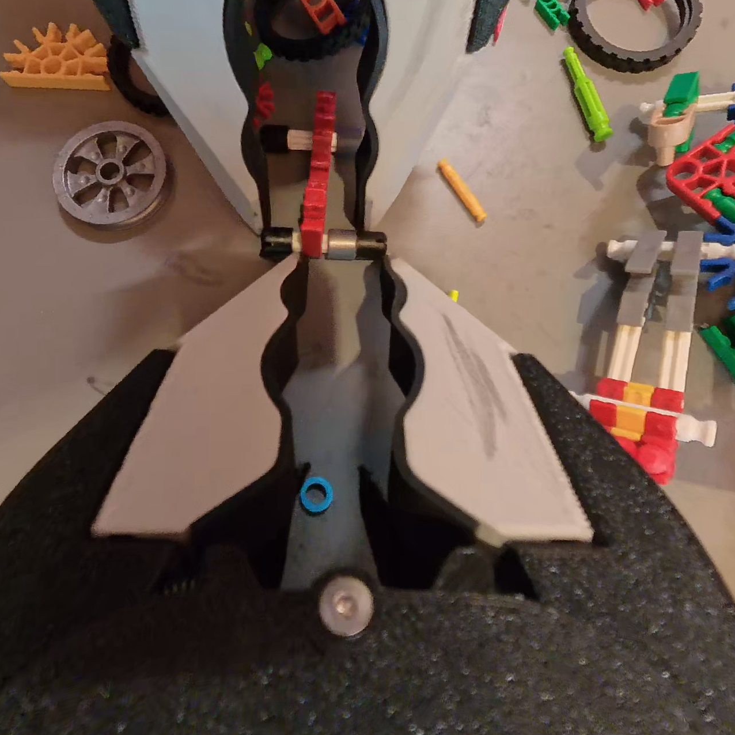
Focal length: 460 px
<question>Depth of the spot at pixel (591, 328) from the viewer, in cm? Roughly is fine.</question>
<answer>15 cm</answer>
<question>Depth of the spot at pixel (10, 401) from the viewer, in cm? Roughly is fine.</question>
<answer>15 cm</answer>
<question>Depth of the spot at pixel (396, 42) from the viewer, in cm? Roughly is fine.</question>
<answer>9 cm</answer>
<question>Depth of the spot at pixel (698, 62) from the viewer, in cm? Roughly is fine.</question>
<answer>16 cm</answer>
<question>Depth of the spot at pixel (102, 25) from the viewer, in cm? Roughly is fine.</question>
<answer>16 cm</answer>
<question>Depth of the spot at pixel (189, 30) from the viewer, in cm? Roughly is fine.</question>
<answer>9 cm</answer>
